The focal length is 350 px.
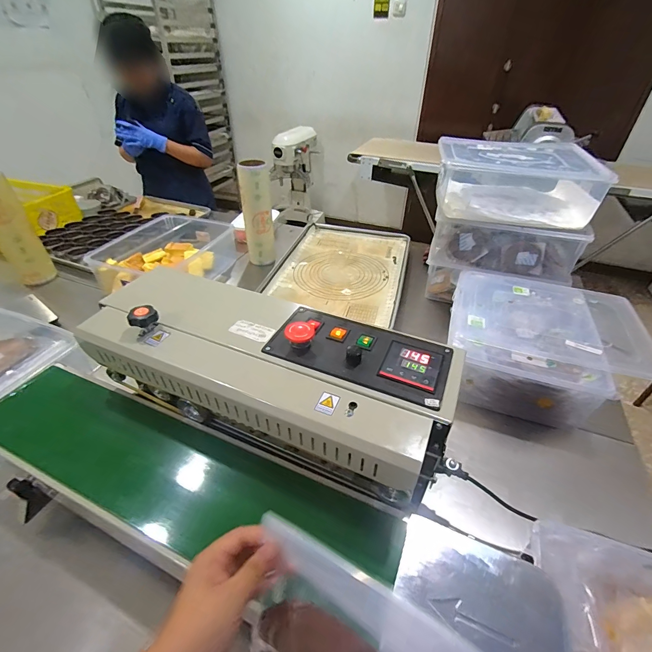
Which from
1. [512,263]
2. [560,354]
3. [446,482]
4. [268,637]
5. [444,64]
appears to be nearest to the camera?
[268,637]

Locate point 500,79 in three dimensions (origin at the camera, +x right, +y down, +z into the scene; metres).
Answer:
(1.079, -1.525, 2.137)

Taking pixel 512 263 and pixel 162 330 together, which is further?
pixel 512 263

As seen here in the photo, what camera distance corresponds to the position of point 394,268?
3.741 feet

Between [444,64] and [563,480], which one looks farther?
[444,64]

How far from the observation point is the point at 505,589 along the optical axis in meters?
0.35

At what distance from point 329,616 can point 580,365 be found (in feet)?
2.00

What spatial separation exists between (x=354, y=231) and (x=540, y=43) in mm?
1771

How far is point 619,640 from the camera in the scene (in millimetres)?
377

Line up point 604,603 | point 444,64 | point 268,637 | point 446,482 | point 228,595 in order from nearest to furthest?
point 228,595 < point 268,637 < point 604,603 < point 446,482 < point 444,64

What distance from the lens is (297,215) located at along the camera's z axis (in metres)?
2.84

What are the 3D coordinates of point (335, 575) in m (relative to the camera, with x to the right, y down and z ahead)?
(0.008, 0.200, 0.277)

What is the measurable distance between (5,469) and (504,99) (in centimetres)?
284.6

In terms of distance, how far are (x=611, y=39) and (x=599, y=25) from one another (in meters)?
0.10

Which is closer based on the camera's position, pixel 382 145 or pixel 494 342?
pixel 494 342

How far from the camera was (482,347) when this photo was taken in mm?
679

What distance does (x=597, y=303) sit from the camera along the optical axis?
779 millimetres

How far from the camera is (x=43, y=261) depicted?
1030 mm

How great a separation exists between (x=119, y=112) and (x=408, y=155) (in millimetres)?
1607

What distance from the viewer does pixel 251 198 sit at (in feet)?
3.38

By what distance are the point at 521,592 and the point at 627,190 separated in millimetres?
2019

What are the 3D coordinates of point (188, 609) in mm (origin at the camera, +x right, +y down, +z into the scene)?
(-103, 212, 259)

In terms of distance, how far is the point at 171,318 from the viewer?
1.663 feet
